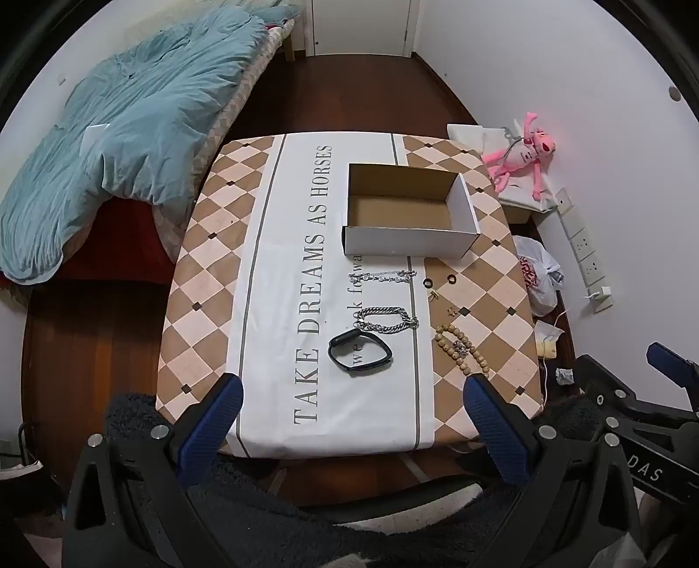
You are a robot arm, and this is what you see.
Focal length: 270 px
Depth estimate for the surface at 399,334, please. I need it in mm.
roughly 342 mm
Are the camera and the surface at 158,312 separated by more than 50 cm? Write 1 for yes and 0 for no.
1
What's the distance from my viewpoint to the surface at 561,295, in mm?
roughly 761 mm
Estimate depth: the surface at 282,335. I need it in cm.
roughly 33.6 cm
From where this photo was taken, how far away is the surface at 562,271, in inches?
roughly 29.4 in
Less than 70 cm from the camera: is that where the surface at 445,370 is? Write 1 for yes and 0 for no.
1
